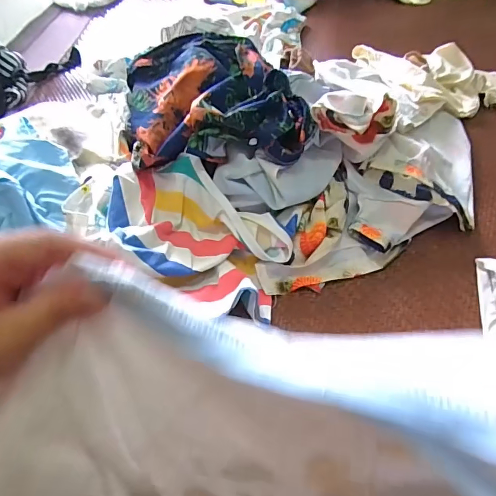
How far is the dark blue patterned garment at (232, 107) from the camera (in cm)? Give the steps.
Edges: (128, 122), (315, 122)
Physical size ≈ 25.4 cm
Apparent size = 315 − 128 = 187 px
Focal length ≈ 420 px
Distance from the camera = focal length × physical size ÷ apparent size = 420 × 25.4 ÷ 187 = 57.0 cm
